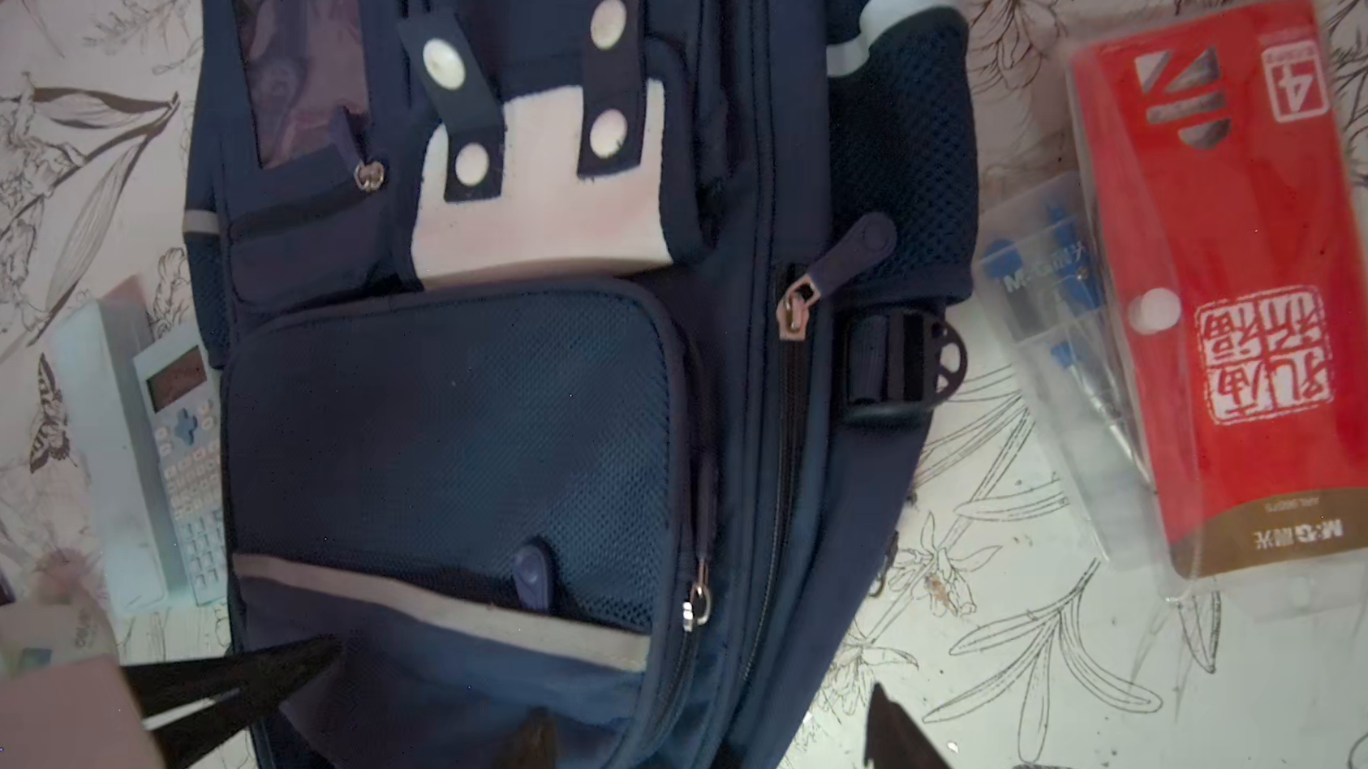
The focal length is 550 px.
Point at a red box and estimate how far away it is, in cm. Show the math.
Position in the image: (1204, 99)
Edges: (1185, 21), (1291, 557)
Apparent span = √((1291 − 1185)² + (557 − 21)²) = 546 px
True span ≈ 16.2 cm
Distance = focal length × true span / apparent span = 550 × 16.2 / 546 = 16.3 cm
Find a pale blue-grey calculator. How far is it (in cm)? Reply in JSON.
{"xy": [176, 375], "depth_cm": 34.6}
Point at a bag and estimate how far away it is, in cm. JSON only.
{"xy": [582, 200], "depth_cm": 18.5}
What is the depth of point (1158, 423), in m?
0.173
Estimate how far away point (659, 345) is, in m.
0.160
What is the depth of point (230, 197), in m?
0.269
